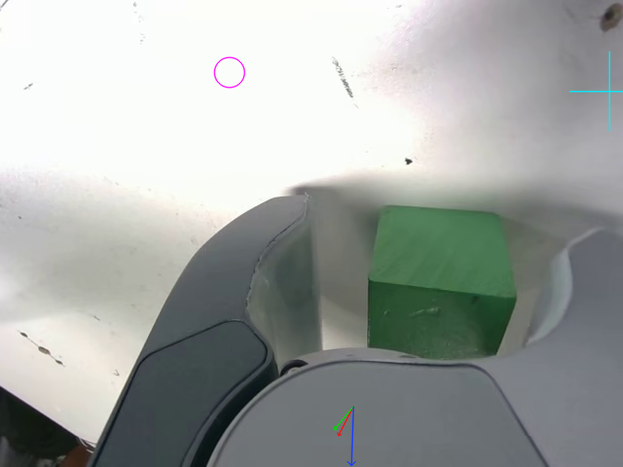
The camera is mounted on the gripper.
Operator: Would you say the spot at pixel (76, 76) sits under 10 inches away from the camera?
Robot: Yes.
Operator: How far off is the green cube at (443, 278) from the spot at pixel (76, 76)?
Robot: 5.7 inches.
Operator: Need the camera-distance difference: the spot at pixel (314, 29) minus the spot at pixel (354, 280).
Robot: -2.3 inches.
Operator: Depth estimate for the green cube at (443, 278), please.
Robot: 4.2 inches.
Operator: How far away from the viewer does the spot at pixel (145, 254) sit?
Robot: 7.6 inches.
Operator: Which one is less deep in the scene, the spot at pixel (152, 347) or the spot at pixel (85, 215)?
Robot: The spot at pixel (152, 347).
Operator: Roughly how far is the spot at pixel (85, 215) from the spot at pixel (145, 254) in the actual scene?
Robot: 1.3 inches.
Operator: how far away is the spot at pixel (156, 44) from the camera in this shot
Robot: 4.8 inches.
